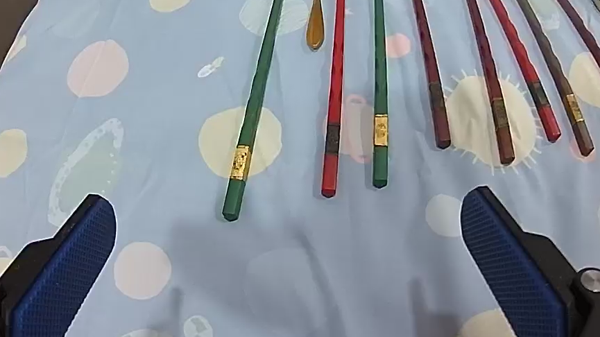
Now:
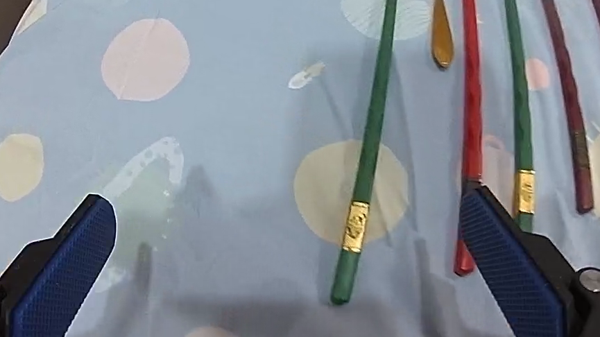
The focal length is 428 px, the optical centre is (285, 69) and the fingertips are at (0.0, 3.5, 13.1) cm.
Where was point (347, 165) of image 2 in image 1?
[236, 124]
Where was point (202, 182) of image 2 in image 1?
[135, 145]
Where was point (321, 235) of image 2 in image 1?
[217, 172]
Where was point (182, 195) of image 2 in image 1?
[121, 155]
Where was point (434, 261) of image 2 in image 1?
[304, 185]
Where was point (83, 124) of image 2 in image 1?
[55, 117]
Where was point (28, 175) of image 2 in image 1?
[16, 157]
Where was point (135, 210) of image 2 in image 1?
[90, 168]
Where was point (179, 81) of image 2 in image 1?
[121, 81]
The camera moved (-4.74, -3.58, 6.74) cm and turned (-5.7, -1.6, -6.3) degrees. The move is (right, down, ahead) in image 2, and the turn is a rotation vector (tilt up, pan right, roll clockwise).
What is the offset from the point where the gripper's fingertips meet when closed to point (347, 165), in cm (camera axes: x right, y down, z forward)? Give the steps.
Same point in image 1: (236, 124)
Lens distortion: small
With the camera's turn undone = (236, 124) rotated by (5.7, 1.6, 6.3) degrees = (245, 76)
Parallax in x = 245 - 347 = -102 px
Pixels from centre = 245 - 285 = -40 px
Depth = (focal length · move right - pixels from centre · move ahead) / parallax = (428 · (-4.74) - (-40) · 6.74) / (-102) = (-2028.72 - (-269.6)) / (-102) = -1759.12 / (-102) = 17.2 cm
Right of the camera ≈ 2.6 cm
Down from the camera ≈ 4.0 cm
Offset = (right, down, depth) - fingertips = (2.6, 4.0, 17.2) - (0.0, 3.5, 13.1) = (2.6, 0.5, 4.1) cm
Would closing now pinch that exact spot? no
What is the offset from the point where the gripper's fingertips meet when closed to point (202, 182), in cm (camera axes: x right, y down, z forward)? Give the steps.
Same point in image 1: (135, 145)
Lens distortion: small
With the camera's turn undone = (135, 145) rotated by (5.7, 1.6, 6.3) degrees = (145, 85)
Parallax in y = 85 - 182 = -97 px
Pixels from centre = 85 - 69 = 16 px
Depth = (focal length · move down - pixels from centre · move ahead) / parallax = (428 · (-3.58) - 16 · 6.74) / (-97) = (-1532.24 - 107.84) / (-97) = -1640.08 / (-97) = 16.9 cm
Right of the camera ≈ -3.4 cm
Down from the camera ≈ 4.6 cm
Offset = (right, down, depth) - fingertips = (-3.4, 4.6, 16.9) - (0.0, 3.5, 13.1) = (-3.4, 1.1, 3.8) cm
Would closing now pinch that exact spot? no
